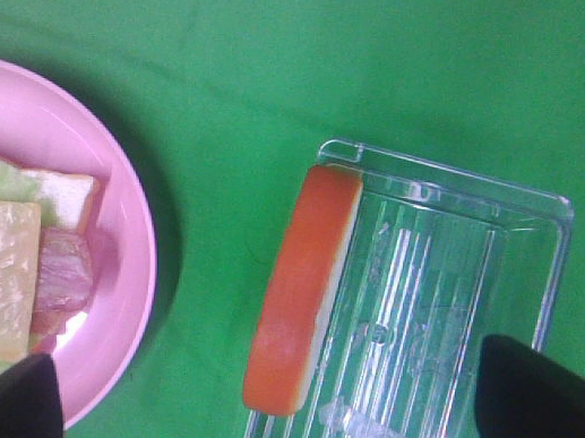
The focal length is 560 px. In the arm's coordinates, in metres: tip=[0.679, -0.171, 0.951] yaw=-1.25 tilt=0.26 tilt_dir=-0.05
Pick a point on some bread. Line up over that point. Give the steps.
Bread: pixel (310, 258)
Going straight down, the gripper lands at: (216, 247)
Error right in the image ≈ 0.025 m
Error up in the image ≈ 0.016 m
Image right, in the arm's axes = (cos(yaw), sin(yaw)) = (cos(-1.25), sin(-1.25)) = (0.315, -0.949)
Image up, in the arm's axes = (-sin(yaw), cos(yaw)) = (0.949, 0.315)
Move = error right × image right + error up × image up = 0.025 × (0.315, -0.949) + 0.016 × (0.949, 0.315) = (0.023, -0.019) m
New position = tip + move = (0.679, -0.171) + (0.023, -0.019) = (0.702, -0.190) m
Distance to move = √(0.023² + (-0.019)²) = 0.030 m
Lined up before the move (within 0.02 m)? 0.030 ≥ 0.02, so no
